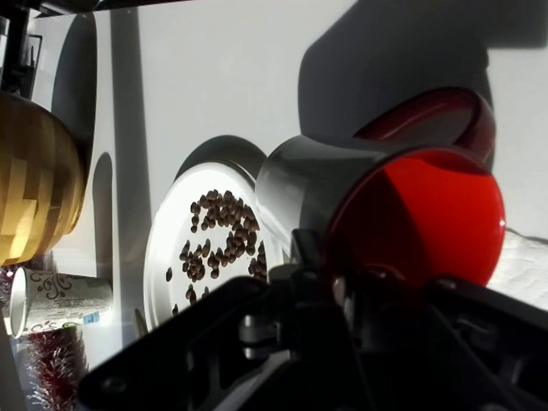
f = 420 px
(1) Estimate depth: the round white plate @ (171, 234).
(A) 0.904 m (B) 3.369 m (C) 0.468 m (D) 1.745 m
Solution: C
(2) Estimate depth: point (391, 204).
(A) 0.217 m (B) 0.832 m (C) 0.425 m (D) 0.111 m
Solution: A
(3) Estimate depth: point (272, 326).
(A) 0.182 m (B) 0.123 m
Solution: B
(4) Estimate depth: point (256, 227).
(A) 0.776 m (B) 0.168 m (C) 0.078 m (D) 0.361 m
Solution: D
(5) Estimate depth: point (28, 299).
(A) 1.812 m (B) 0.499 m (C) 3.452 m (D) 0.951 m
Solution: B
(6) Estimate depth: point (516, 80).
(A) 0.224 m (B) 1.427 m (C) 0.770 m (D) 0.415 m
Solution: A
